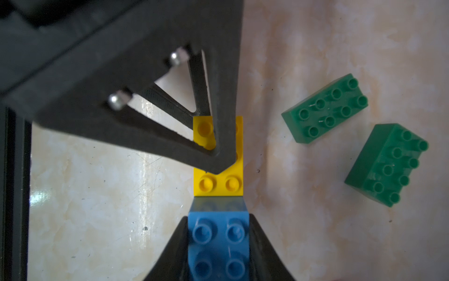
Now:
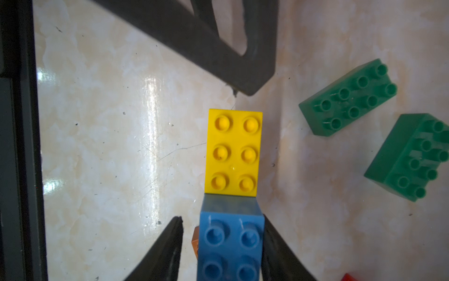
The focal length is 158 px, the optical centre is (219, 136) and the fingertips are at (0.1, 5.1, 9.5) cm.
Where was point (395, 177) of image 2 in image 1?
[371, 183]
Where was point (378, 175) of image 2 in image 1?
[356, 181]
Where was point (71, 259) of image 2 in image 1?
[53, 267]
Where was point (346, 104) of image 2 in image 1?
[323, 114]
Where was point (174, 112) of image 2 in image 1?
[163, 120]
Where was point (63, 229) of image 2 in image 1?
[47, 234]
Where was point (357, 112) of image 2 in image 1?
[332, 121]
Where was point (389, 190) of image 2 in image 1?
[367, 196]
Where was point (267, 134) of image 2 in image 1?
[251, 141]
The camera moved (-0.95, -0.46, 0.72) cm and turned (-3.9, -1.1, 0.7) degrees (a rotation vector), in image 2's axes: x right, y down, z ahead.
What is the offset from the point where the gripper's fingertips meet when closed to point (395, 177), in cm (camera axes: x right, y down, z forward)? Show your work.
Match in image 1: (371, 183)
Lens distortion: small
With the camera's turn undone = (371, 183) rotated by (3.9, 1.1, -0.7) degrees = (375, 170)
Parallax in x = 375 - 395 = -20 px
Pixels from centre = 375 - 219 = 156 px
Depth = (focal length * move right - pixels from centre * move ahead) / parallax = (158 * (-0.95) - 156 * 0.72) / (-20) = (-150.1 - 112.32) / (-20) = -262.42 / (-20) = 13.1 cm
Right of the camera: about 14.6 cm
Down from the camera: about 3.2 cm
From the fingertips = (right, down, depth) - fingertips = (14.6, 3.2, 13.1) - (0.1, 5.1, 9.5) = (14.5, -1.9, 3.6) cm
Would the fingertips close on that exact spot? no
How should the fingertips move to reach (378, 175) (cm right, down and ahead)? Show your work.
Match in image 1: (356, 181)
Lens distortion: small
With the camera's turn undone = (356, 181) rotated by (3.9, 1.1, -0.7) degrees = (360, 169)
Parallax in x = 360 - 378 = -18 px
Pixels from centre = 360 - 219 = 141 px
Depth = (focal length * move right - pixels from centre * move ahead) / parallax = (158 * (-0.95) - 141 * 0.72) / (-18) = (-150.1 - 101.52) / (-18) = -251.62 / (-18) = 14.0 cm
Right of the camera: about 14.1 cm
Down from the camera: about 3.2 cm
From the fingertips = (right, down, depth) - fingertips = (14.1, 3.2, 14.0) - (0.1, 5.1, 9.5) = (14.0, -1.9, 4.5) cm
Would the fingertips close on that exact spot? no
